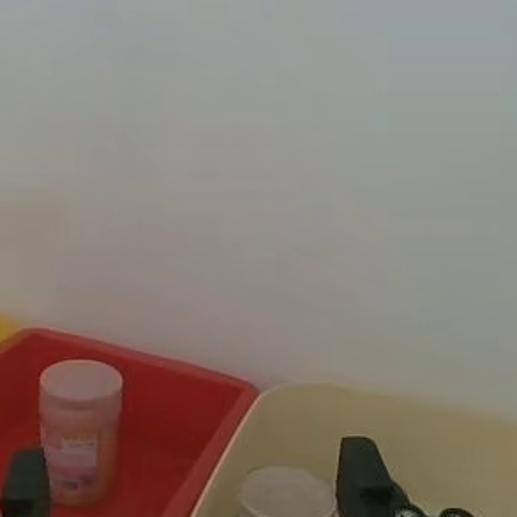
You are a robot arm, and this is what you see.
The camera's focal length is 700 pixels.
I'm curious how wide the pink-lidded jar located at column 82, row 390 is.
A: 46 mm
B: 15 mm
C: 26 mm
D: 8 mm
A
How much does the pink-lidded jar located at column 82, row 390 measure along its longest side?
A: 50 mm
B: 90 mm
B
